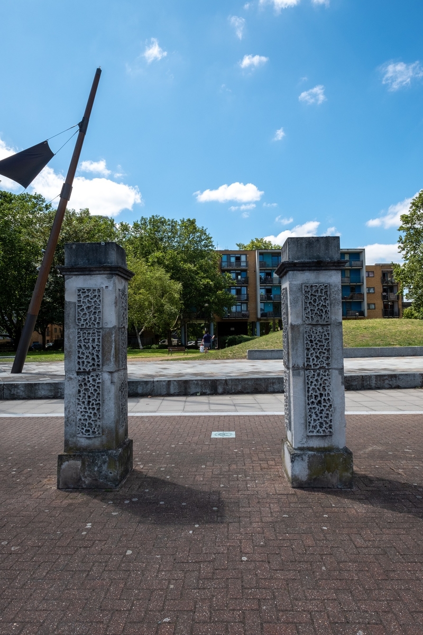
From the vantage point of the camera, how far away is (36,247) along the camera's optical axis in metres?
35.3

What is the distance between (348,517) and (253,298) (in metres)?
58.9

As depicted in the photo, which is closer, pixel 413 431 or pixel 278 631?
pixel 278 631

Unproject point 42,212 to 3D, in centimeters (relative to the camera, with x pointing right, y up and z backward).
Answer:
(-1623, 1000, -3869)

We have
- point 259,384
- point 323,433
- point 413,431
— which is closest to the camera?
point 323,433

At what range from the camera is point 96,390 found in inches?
182

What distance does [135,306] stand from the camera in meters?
35.1

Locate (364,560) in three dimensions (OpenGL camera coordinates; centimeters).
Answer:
(115, -182, -302)

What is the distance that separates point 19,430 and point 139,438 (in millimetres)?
2415

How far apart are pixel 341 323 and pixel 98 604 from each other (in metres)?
3.48

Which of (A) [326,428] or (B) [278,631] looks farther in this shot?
(A) [326,428]

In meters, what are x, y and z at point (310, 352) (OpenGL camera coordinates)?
(1.11, -0.39, -4.53)

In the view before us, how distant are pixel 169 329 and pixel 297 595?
3709 centimetres

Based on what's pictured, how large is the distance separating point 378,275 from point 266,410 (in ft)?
217

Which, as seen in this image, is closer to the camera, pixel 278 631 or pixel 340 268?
pixel 278 631

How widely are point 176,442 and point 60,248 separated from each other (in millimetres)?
33842

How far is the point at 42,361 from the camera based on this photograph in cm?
2191

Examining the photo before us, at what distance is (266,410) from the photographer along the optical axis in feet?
28.8

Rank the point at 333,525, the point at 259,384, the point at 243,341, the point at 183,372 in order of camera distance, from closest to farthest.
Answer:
the point at 333,525 → the point at 259,384 → the point at 183,372 → the point at 243,341

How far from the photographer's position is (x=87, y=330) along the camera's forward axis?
15.2 feet

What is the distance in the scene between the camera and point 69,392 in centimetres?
463

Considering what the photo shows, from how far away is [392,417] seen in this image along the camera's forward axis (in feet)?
26.2

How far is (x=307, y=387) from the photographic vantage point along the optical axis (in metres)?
4.54
